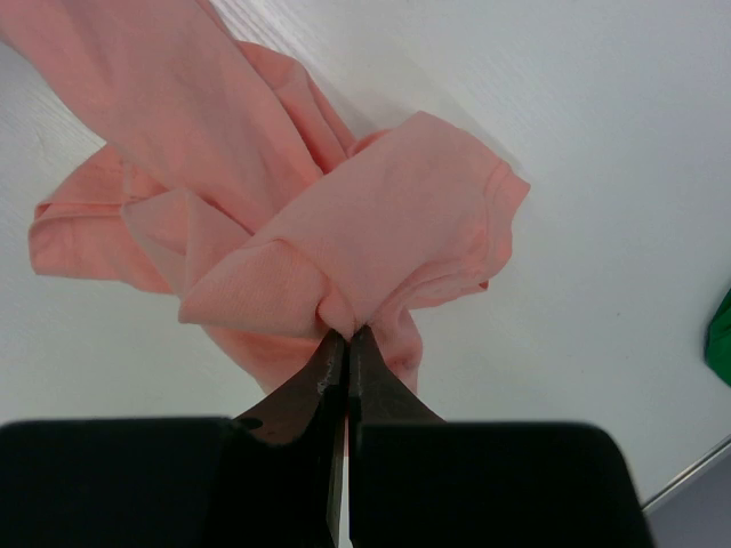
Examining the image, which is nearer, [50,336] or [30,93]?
[30,93]

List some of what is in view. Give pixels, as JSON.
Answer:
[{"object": "green shirt", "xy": [720, 337]}]

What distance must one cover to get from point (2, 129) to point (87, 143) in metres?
0.051

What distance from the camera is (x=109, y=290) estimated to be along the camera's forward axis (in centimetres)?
32.2

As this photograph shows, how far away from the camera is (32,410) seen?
34.6 cm

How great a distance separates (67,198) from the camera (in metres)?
0.278

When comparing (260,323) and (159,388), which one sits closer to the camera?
(260,323)

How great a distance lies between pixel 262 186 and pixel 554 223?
21.4 cm

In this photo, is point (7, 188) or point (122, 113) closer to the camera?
point (122, 113)

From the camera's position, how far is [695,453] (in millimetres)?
410

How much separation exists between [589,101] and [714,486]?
0.407 m

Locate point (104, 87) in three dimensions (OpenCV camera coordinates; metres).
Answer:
(-0.131, -0.095, 0.223)

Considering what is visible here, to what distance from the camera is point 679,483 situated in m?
0.431

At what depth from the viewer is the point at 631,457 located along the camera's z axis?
1.327 feet

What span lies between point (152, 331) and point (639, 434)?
16.46 inches

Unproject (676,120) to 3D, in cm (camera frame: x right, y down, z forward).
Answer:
(21.9, -11.1, 31.6)

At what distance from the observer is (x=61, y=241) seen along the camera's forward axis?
0.293 m

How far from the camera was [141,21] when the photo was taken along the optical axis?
229 mm
